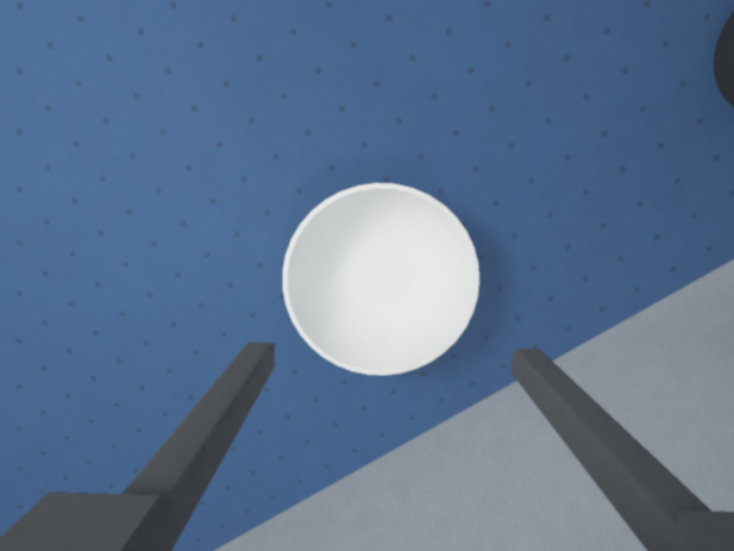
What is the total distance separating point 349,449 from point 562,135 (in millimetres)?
328

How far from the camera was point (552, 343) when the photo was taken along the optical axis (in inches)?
11.77

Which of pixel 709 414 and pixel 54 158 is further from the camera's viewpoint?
pixel 709 414

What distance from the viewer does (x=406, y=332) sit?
0.28 m

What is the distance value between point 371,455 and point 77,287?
304 mm

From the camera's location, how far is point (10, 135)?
27.2 centimetres

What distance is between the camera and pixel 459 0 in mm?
246

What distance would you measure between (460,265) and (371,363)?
10.1cm

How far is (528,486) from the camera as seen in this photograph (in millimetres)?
1310

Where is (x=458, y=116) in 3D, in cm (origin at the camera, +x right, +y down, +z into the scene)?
(7.1, -12.4, 26.3)

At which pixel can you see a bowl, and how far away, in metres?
[381,279], 0.286 metres

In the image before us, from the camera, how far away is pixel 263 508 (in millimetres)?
341

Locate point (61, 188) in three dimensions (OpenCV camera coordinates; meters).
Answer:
(-0.251, -0.072, 0.280)

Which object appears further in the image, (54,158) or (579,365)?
(579,365)

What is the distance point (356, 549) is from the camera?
4.549 feet

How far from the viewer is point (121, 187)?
0.28 m

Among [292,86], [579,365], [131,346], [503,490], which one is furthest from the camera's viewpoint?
[503,490]

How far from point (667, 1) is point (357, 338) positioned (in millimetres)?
339
